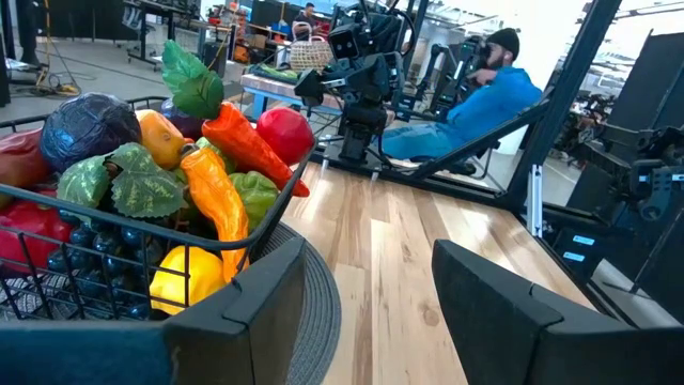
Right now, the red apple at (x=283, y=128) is 29cm from the gripper tips.
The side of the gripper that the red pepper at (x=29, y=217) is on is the left.
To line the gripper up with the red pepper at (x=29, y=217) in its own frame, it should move 21cm to the left and 3cm down.
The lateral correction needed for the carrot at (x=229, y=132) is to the left.
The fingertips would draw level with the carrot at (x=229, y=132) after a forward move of 21cm.
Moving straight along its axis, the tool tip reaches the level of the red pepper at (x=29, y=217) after 11cm.
